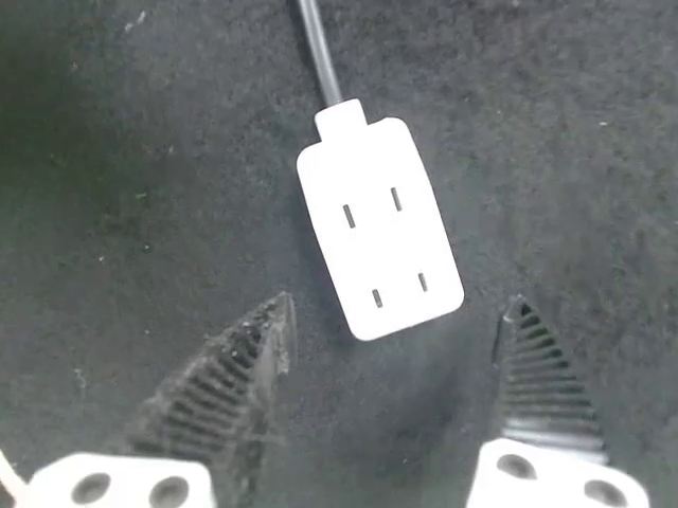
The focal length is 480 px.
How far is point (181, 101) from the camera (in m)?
0.125
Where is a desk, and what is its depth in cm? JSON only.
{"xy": [128, 127], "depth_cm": 12.6}
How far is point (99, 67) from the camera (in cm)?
12.2
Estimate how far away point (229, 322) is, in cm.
13.7
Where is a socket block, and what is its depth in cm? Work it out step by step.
Location: (376, 227)
Edge pixels: (337, 105), (413, 325)
Apparent size = sqrt((413 - 337)**2 + (325 - 105)**2) = 233 px
True size ~ 5.9 cm
Depth = focal length * true size / apparent size = 480 * 5.9 / 233 = 12.2 cm
